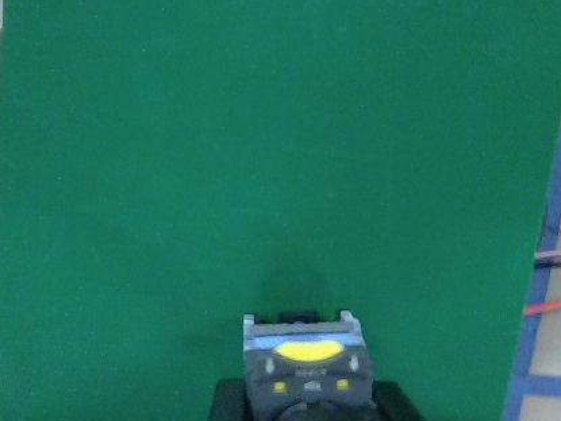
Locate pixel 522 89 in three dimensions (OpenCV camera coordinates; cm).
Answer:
(6.2, -3.1, 16.0)

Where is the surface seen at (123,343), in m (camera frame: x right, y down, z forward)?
(-0.043, 0.036, 0.171)

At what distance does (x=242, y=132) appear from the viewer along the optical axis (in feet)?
0.523

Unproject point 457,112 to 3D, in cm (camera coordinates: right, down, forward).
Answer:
(4.5, -2.5, 16.0)

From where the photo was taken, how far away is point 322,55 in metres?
0.155

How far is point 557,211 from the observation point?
24.8 cm

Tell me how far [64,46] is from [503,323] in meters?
0.138

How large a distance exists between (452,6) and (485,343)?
92 millimetres

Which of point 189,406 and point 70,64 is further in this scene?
point 189,406

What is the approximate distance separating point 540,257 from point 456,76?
0.401 ft

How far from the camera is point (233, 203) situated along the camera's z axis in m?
0.164

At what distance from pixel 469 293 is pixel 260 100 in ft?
0.255

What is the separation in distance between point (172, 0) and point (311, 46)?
36 millimetres

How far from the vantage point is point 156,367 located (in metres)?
0.173

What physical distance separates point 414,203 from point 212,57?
2.53 inches

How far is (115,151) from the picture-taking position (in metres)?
0.159

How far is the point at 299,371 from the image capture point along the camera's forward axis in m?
0.135

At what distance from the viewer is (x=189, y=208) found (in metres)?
0.163

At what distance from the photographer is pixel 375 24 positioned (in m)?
0.154

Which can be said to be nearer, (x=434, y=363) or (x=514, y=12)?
(x=514, y=12)

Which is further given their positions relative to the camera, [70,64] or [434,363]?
[434,363]
